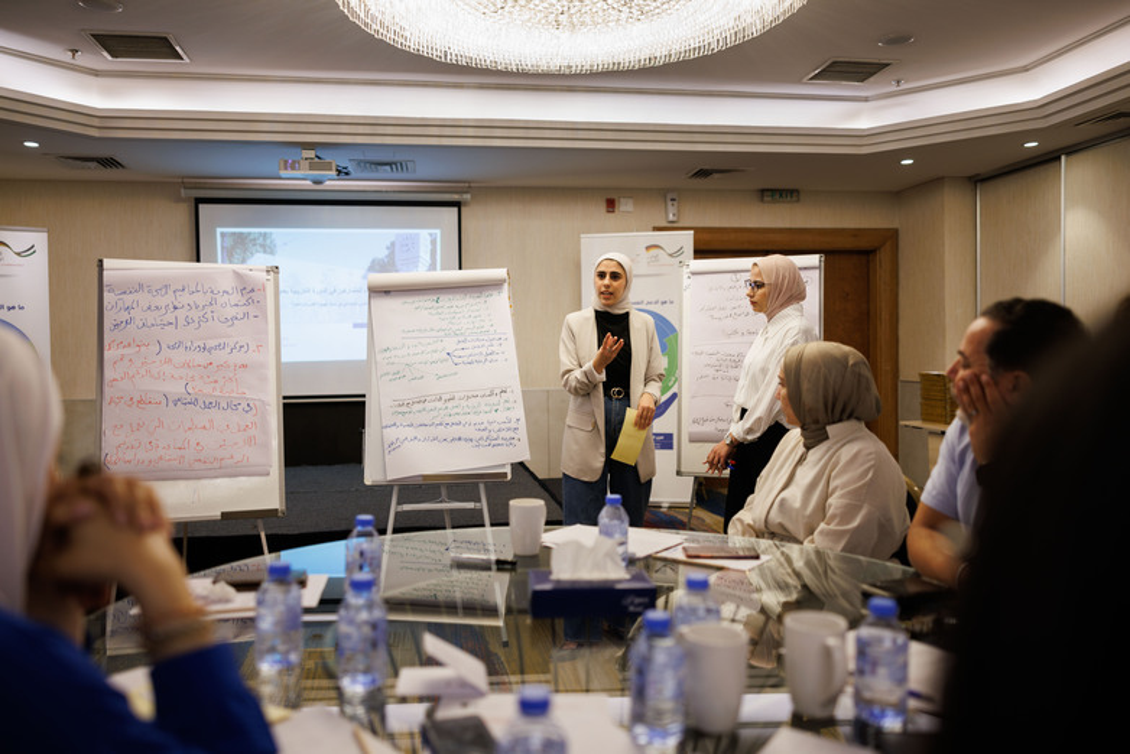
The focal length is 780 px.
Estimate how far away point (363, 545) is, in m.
1.73
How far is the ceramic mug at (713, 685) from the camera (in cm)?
103.2
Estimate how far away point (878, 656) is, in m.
1.05
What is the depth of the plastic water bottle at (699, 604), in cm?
129.9
